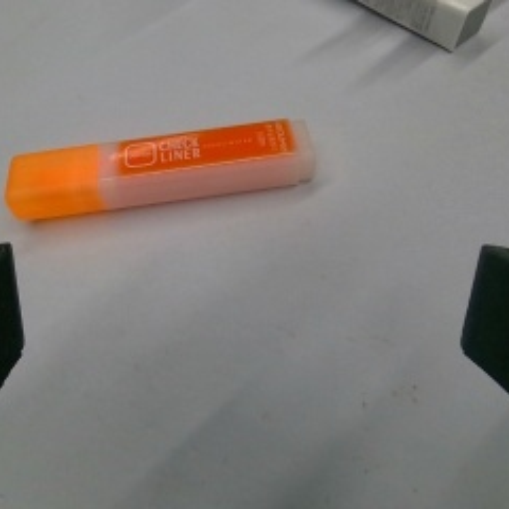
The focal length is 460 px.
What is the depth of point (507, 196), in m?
0.165
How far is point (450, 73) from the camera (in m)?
0.200
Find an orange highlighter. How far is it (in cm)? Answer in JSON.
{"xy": [242, 158], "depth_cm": 17.0}
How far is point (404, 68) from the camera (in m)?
0.205
